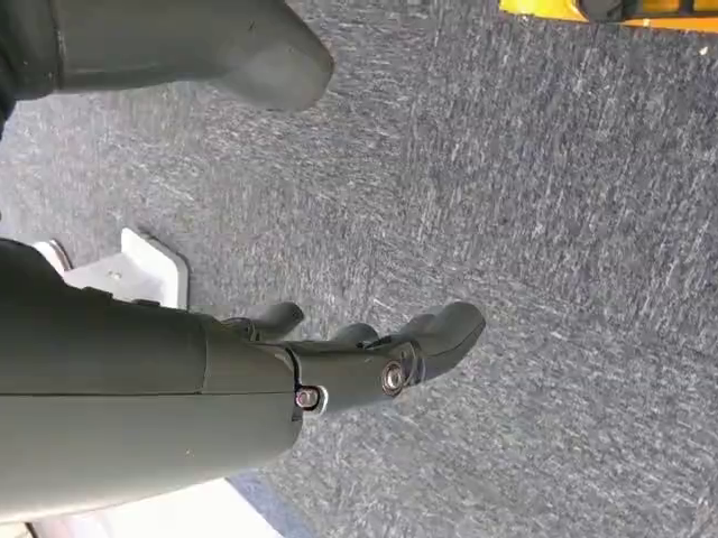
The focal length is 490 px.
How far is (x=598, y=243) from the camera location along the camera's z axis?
471 mm

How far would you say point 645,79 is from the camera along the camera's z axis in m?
0.417

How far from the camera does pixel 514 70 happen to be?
48.4cm

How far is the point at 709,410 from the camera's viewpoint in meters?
0.442

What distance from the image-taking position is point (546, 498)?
0.561 meters

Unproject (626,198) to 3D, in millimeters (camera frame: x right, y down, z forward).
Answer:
(244, -64, 447)

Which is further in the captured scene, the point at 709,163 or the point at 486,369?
the point at 486,369

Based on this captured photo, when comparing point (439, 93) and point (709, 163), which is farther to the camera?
point (439, 93)

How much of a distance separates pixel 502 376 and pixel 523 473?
0.400 ft

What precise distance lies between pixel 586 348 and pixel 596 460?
12.5 centimetres

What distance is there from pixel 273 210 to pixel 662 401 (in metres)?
0.558

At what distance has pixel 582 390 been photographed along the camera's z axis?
1.674ft

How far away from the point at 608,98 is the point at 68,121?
3.961 ft

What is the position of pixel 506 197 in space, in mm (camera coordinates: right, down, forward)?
(156, -75, 518)

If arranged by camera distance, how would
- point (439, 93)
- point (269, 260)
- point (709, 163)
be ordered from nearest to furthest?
point (709, 163) < point (439, 93) < point (269, 260)

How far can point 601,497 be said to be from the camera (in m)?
0.520

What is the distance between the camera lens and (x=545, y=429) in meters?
0.544

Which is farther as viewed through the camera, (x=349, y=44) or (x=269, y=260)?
(x=269, y=260)

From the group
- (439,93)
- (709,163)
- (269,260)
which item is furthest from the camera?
(269,260)

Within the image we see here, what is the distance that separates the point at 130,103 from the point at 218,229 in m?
0.357

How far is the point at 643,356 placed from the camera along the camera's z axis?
0.467 meters

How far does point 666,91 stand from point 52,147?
1391 millimetres

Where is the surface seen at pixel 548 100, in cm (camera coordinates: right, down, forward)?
(18.1, -16.2, 47.0)
